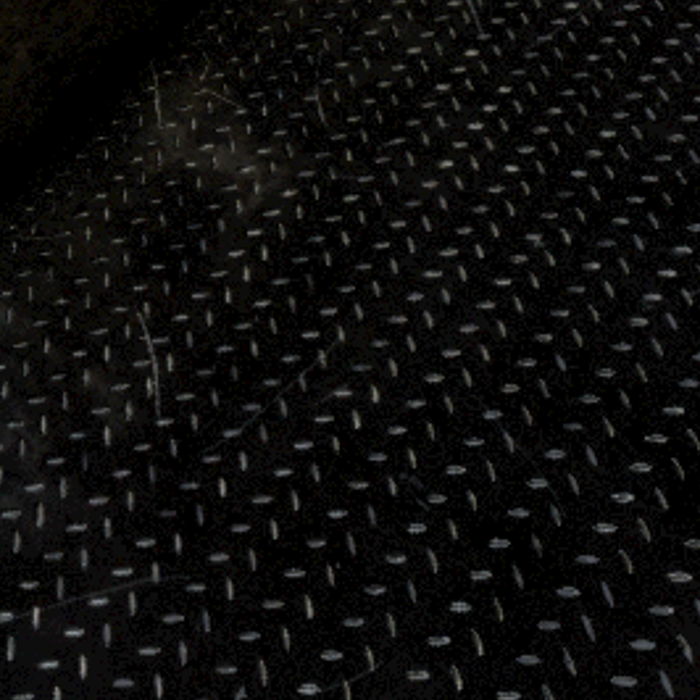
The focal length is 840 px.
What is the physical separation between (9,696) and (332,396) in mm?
794

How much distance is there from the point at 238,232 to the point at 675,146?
975 mm

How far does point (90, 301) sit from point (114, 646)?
2.28 feet

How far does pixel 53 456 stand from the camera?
1684mm

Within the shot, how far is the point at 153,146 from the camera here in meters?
1.99

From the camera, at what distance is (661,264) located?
6.09ft

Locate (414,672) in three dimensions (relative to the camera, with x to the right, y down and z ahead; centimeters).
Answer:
(8, 51, 155)

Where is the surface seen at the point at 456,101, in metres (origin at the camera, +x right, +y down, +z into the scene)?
(0.25, -0.60, 2.03)

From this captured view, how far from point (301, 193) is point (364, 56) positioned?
445 mm

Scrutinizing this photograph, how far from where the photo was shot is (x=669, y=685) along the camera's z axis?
1.55 m

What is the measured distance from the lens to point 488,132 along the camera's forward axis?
1995 millimetres

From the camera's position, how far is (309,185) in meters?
1.94

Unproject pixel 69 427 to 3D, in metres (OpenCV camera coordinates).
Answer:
(-0.58, 0.16, 1.71)

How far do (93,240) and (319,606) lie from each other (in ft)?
3.01

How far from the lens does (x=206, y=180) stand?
76.8 inches

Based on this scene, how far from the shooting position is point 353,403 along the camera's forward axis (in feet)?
5.69

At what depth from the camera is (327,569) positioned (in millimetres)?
1610

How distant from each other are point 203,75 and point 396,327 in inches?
33.6
